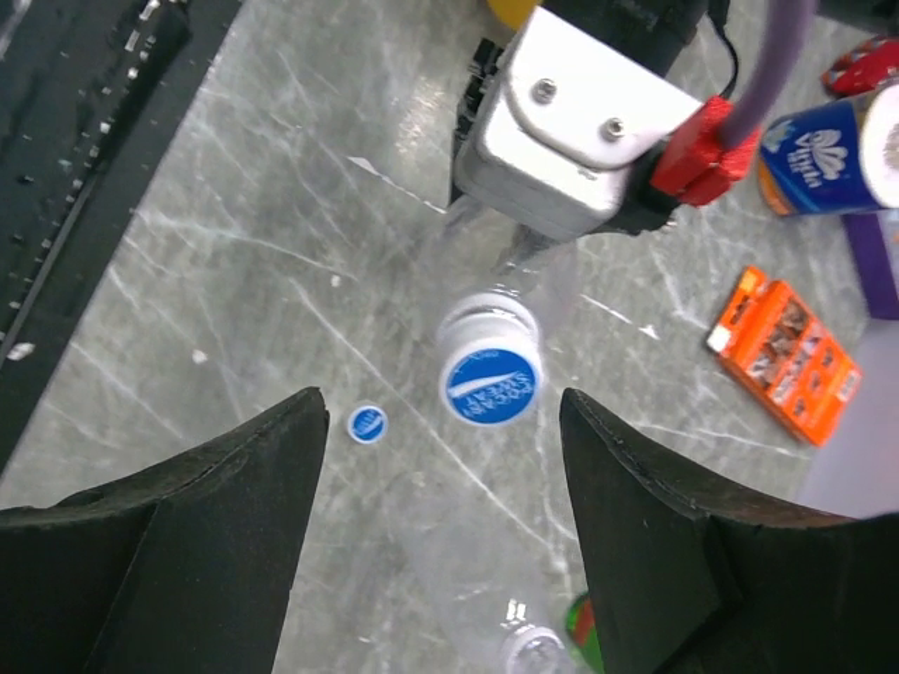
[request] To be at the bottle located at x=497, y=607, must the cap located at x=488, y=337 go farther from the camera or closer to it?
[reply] farther
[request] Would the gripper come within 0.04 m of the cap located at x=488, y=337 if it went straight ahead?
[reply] yep
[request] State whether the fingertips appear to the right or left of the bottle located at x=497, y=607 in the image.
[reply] left
